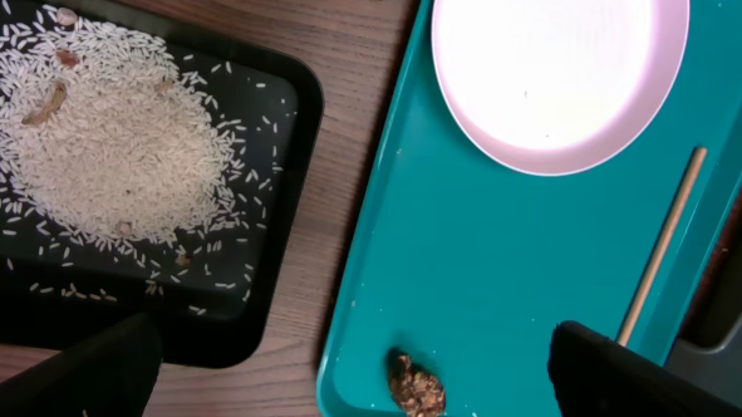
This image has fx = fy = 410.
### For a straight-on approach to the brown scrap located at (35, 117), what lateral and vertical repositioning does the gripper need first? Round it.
left by 18 cm, up by 1 cm

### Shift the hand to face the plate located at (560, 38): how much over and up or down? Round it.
right by 14 cm, up by 4 cm

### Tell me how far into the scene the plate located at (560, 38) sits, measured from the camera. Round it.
approx. 28 cm

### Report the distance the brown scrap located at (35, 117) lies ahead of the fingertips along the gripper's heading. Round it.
approx. 15 cm

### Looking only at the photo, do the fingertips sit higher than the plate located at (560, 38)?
no

